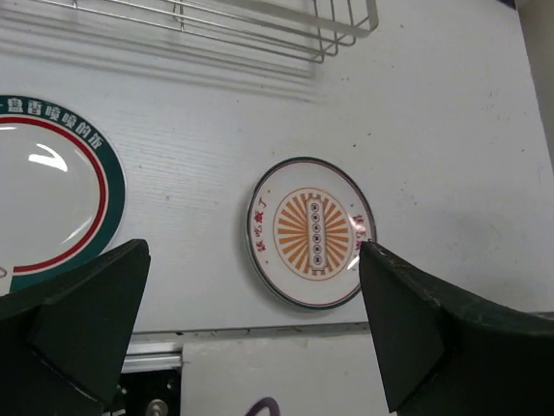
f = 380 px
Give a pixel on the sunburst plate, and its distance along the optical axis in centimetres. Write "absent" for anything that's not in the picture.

(311, 233), 46.8 cm

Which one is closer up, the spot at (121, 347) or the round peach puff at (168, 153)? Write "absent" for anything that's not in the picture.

absent

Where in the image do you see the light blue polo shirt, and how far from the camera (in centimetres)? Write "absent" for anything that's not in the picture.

absent

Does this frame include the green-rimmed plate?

yes

